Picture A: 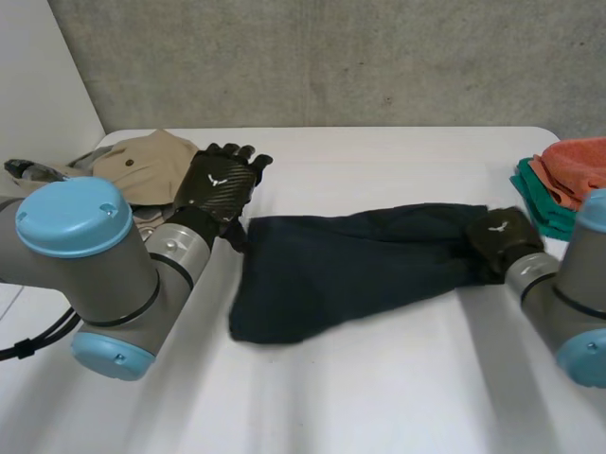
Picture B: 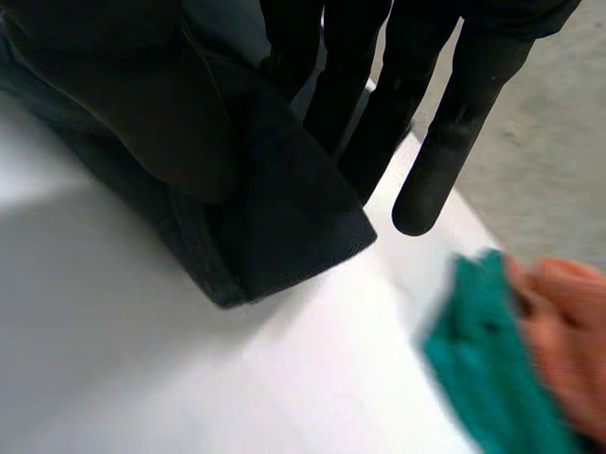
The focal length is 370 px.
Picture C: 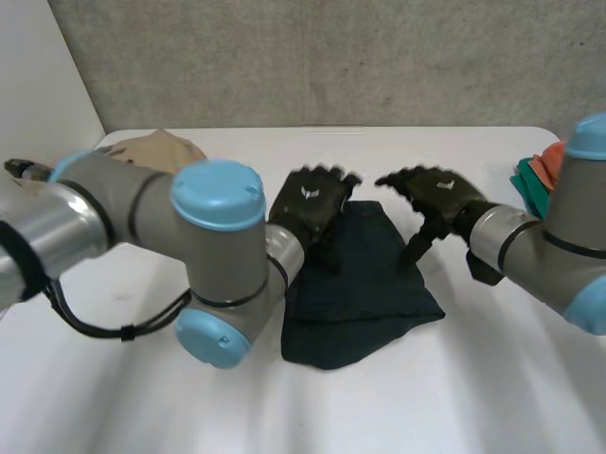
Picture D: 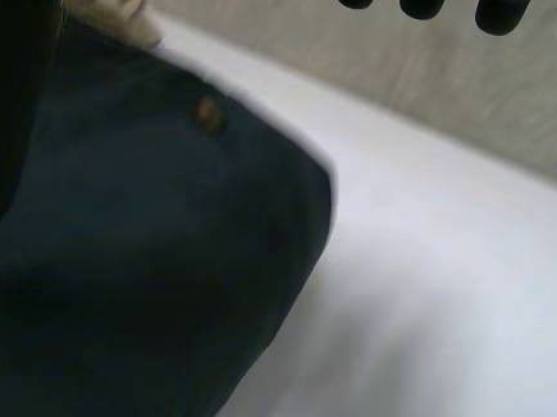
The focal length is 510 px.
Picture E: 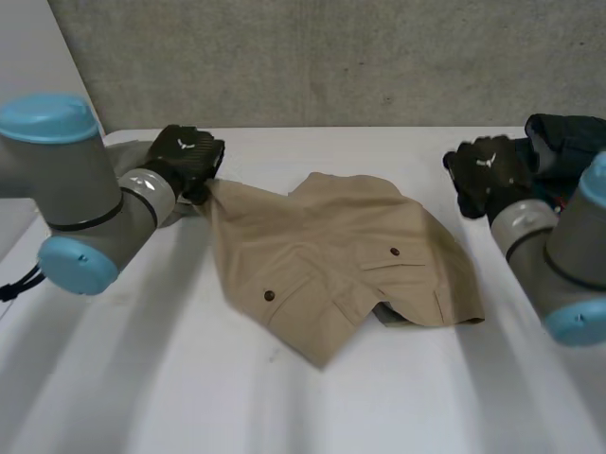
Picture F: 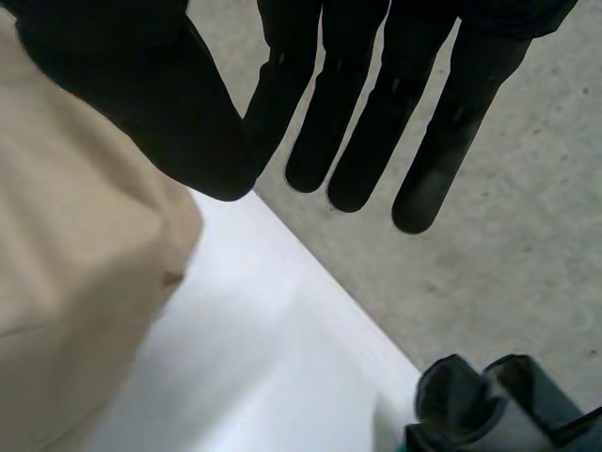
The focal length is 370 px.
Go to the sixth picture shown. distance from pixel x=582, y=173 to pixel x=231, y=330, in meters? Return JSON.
{"value_m": 0.512}
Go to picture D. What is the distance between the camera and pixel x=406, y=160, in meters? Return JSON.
{"value_m": 0.507}
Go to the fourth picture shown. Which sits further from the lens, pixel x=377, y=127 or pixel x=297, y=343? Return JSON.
{"value": "pixel x=377, y=127"}
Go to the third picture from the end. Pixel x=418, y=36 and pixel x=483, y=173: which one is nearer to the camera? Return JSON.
{"value": "pixel x=483, y=173"}
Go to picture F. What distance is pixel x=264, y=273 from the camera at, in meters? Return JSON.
{"value_m": 0.442}
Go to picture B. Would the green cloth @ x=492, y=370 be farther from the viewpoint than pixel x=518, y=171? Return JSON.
{"value": false}
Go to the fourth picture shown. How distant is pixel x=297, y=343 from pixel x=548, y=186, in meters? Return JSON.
{"value_m": 0.442}
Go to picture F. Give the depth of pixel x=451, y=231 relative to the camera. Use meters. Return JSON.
{"value_m": 0.565}
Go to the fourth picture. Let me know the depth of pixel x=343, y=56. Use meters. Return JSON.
{"value_m": 0.681}
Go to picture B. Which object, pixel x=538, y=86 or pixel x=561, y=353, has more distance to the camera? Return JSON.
{"value": "pixel x=538, y=86"}
